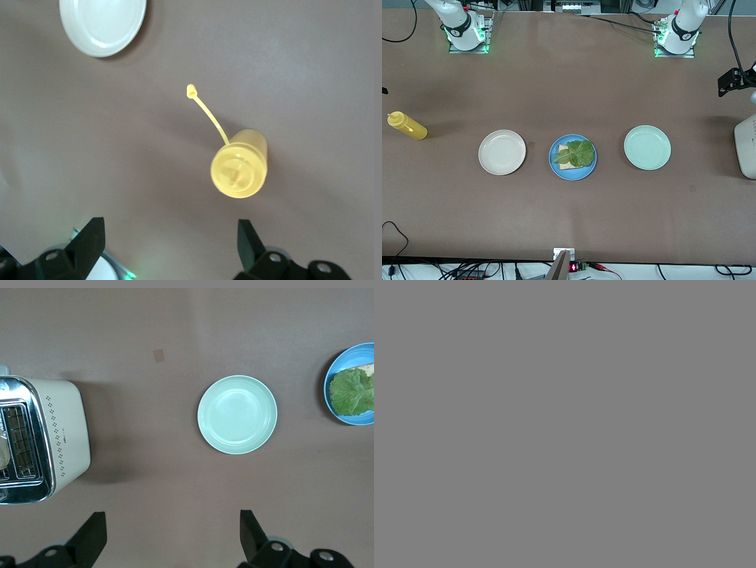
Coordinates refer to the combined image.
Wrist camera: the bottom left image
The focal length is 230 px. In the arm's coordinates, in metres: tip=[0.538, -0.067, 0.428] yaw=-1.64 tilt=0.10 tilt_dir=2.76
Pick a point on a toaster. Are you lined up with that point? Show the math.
Toaster: at (67, 428)
Going straight down, the gripper lands at: (189, 424)
Offset right in the image ≈ -0.264 m
Offset up in the image ≈ 0.012 m
Image right, in the arm's axes = (cos(yaw), sin(yaw)) = (cos(-1.64), sin(-1.64)) = (-0.069, -0.998)
Image up, in the arm's axes = (-sin(yaw), cos(yaw)) = (0.998, -0.069)
Move = offset right · image right + offset up · image up = -0.264 · (-0.069, -0.998) + 0.012 · (0.998, -0.069) = (0.030, 0.263) m
Goal = tip + move = (0.538, -0.067) + (0.030, 0.263) = (0.568, 0.196) m
Distance to move = √(0.030² + 0.263²) = 0.265 m
Lined up (within 0.02 m)? 0.265 ≥ 0.02, so no
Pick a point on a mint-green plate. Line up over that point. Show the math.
Mint-green plate: at (237, 413)
Going straight down, the gripper lands at: (189, 424)
Offset right in the image ≈ 0.121 m
Offset up in the image ≈ 0.025 m
Image right, in the arm's axes = (cos(yaw), sin(yaw)) = (cos(-1.64), sin(-1.64)) = (-0.069, -0.998)
Image up, in the arm's axes = (-sin(yaw), cos(yaw)) = (0.998, -0.069)
Move = offset right · image right + offset up · image up = 0.121 · (-0.069, -0.998) + 0.025 · (0.998, -0.069) = (0.017, -0.122) m
Goal = tip + move = (0.538, -0.067) + (0.017, -0.122) = (0.555, -0.189) m
Distance to move = √(0.017² + (-0.122)²) = 0.123 m
Lined up before the move (within 0.02 m)? 0.123 ≥ 0.02, so no
